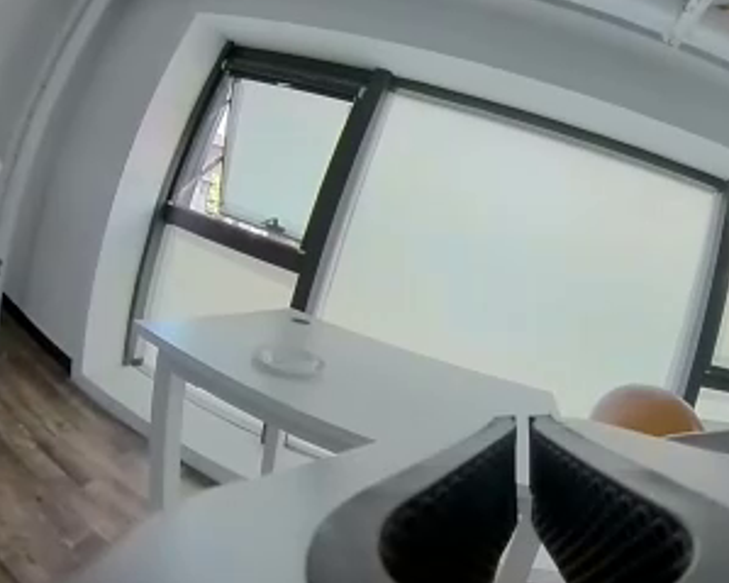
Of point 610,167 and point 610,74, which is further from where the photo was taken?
point 610,167

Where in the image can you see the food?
(644,411)

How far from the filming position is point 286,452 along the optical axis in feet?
5.728

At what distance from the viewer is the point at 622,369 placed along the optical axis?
128.5 cm

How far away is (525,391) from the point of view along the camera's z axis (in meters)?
1.022

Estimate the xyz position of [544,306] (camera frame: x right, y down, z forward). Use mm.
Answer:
(720, 77, 1387)

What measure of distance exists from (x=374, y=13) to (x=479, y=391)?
141.3 cm

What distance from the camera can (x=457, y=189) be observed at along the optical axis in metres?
1.491

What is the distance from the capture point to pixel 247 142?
1.992 metres

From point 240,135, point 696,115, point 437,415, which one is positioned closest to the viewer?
point 437,415

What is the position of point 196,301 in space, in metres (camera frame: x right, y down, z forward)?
(-0.838, 0.059, 1.949)

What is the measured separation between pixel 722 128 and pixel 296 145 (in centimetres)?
194.5

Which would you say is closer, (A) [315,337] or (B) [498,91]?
(A) [315,337]

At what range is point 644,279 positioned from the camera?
123.1 centimetres

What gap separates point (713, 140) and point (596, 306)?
834mm

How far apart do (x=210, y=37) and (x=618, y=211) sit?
2.124 m

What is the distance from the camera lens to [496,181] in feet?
4.701

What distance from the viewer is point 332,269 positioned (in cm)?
167.7
